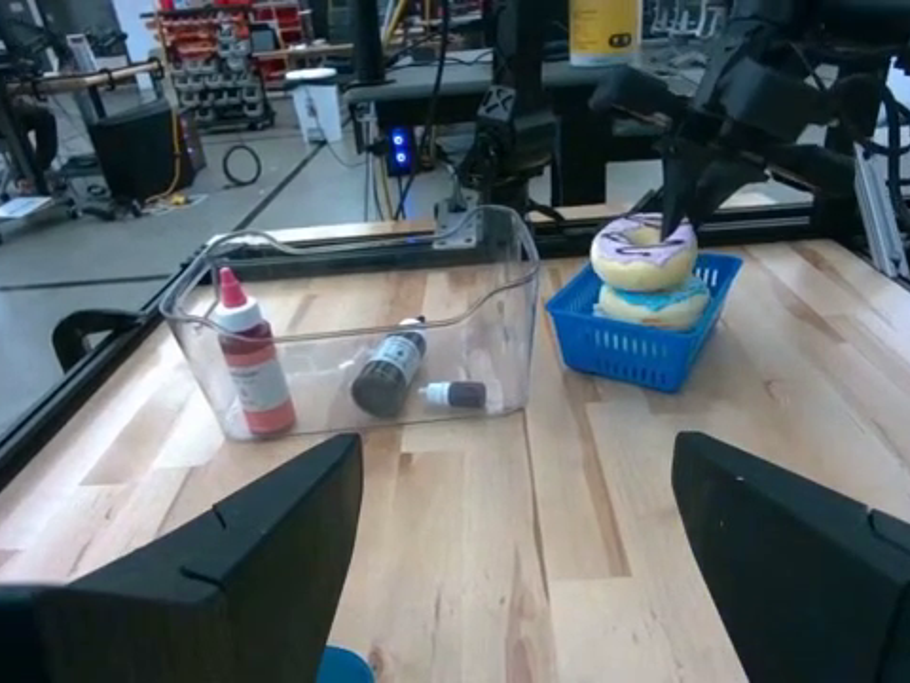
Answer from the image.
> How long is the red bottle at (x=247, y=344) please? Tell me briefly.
About 0.119 m, I think.
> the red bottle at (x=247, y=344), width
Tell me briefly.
It measures about 0.034 m.
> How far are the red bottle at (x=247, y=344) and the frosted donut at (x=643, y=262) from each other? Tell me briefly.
Just about 0.280 m.
